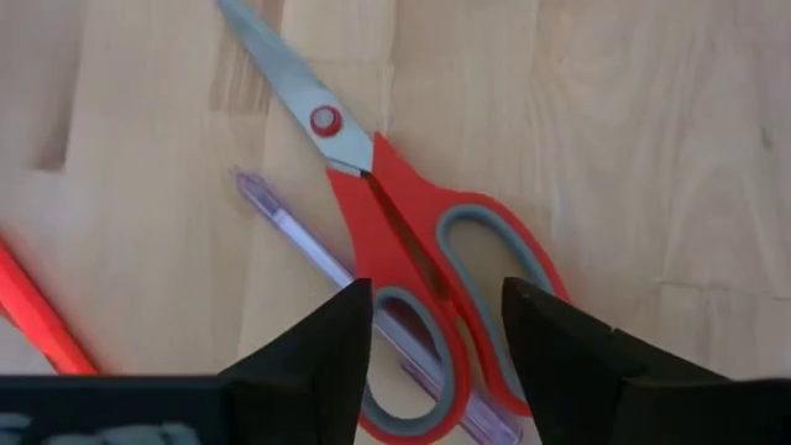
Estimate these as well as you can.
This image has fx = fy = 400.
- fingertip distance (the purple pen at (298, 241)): 65 mm
